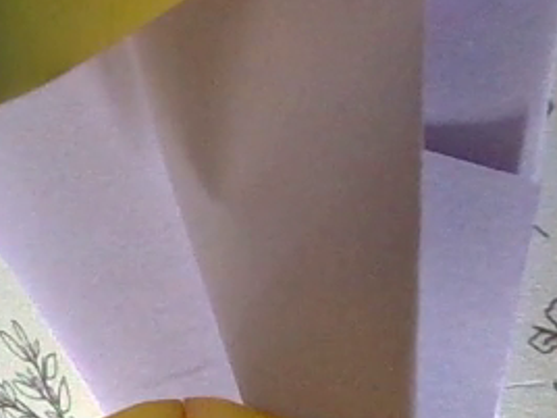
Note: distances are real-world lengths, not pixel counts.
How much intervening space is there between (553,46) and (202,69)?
3.4 cm

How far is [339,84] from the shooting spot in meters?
0.078

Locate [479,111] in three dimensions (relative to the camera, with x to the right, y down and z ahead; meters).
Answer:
(0.018, -0.009, 0.075)

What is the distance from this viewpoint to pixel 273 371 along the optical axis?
0.308ft

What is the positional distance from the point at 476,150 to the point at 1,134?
0.063 m

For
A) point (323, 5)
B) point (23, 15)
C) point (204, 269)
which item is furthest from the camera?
point (204, 269)

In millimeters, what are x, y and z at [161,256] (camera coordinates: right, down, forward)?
(-14, 6, 100)

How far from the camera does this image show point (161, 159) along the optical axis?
0.094m

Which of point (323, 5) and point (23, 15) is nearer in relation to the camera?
point (23, 15)

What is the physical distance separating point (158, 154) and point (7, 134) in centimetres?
2.6

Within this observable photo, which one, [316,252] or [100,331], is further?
[100,331]

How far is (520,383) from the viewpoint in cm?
8.5

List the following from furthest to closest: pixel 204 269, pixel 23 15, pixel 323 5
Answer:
pixel 204 269
pixel 323 5
pixel 23 15

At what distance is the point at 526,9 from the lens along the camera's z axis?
7.0 centimetres

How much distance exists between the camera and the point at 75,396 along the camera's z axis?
11.9 centimetres

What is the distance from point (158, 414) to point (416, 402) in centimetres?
2.7

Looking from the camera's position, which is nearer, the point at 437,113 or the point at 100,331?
the point at 437,113

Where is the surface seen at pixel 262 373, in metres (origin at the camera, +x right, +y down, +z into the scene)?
(-0.002, 0.018, 0.095)

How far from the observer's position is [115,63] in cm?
9.3

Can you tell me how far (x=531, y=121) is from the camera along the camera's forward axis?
0.074 meters

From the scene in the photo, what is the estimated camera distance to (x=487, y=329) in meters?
0.083
